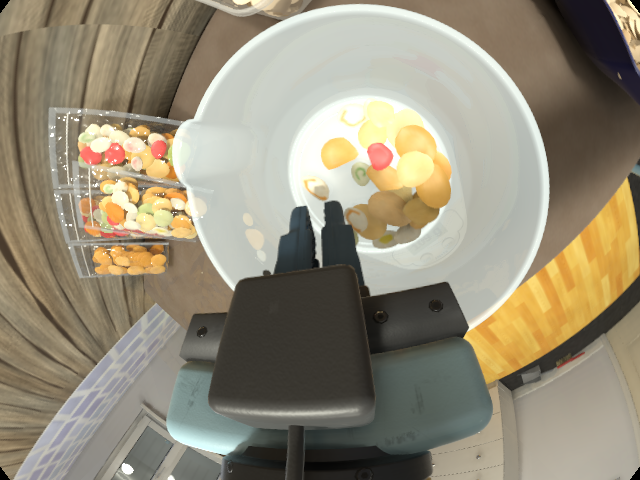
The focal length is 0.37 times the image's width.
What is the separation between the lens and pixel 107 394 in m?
0.71

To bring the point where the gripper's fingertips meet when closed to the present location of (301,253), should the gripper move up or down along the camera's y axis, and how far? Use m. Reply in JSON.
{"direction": "down", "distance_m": 0.019}

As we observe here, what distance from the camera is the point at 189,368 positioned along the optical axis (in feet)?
0.20

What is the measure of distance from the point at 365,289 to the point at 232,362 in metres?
0.06

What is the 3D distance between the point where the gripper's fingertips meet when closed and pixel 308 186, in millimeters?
53

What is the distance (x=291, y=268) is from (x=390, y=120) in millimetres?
125

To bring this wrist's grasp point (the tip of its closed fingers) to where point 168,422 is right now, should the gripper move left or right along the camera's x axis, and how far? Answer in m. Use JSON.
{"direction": "left", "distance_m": 0.045}

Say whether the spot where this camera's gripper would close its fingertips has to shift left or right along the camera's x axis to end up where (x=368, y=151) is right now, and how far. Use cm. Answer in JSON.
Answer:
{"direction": "right", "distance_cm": 3.7}

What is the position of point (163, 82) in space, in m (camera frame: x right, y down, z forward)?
(-0.214, -0.216, 0.222)

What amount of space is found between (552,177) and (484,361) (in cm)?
169.3

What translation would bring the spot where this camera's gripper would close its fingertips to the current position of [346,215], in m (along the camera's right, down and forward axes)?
(0.023, -0.008, 0.041)

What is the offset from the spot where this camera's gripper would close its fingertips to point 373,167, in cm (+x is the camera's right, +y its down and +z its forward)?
(4.2, -4.3, 1.6)

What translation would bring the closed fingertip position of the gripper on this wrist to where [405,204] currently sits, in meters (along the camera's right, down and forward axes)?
(0.069, -0.016, 0.022)

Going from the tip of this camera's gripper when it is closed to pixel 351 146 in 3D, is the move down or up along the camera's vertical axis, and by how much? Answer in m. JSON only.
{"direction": "up", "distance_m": 0.059}

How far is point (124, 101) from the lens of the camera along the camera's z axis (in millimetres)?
187

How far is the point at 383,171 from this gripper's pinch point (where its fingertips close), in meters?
0.07

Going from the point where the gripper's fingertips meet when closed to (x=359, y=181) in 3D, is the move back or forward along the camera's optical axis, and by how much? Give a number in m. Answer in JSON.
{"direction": "forward", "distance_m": 0.027}

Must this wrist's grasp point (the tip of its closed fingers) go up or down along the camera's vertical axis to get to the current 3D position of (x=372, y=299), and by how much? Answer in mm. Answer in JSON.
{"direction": "down", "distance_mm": 31}

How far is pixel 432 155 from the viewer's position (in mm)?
152

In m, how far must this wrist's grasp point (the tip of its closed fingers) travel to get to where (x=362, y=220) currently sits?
0.05
